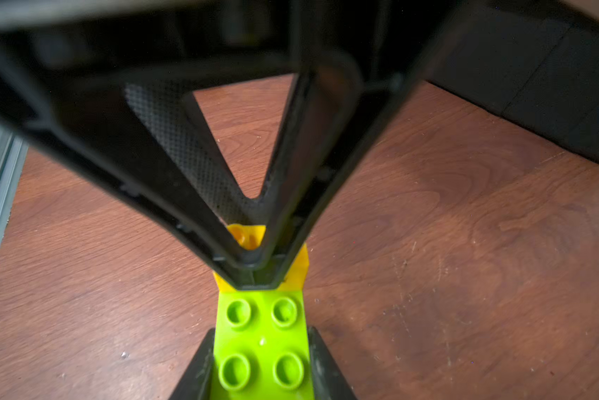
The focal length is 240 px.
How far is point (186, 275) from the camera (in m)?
0.162
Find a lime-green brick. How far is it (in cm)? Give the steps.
Position in the image: (263, 341)
Edges: (214, 347), (308, 346)
Span in the image = sqrt((308 - 214)**2 + (347 - 346)**2) = 94 px
True span ~ 3.2 cm
Depth = focal length * true span / span in the image = 240 * 3.2 / 94 = 8.2 cm
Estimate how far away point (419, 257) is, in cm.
15.9
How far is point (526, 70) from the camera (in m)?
0.209
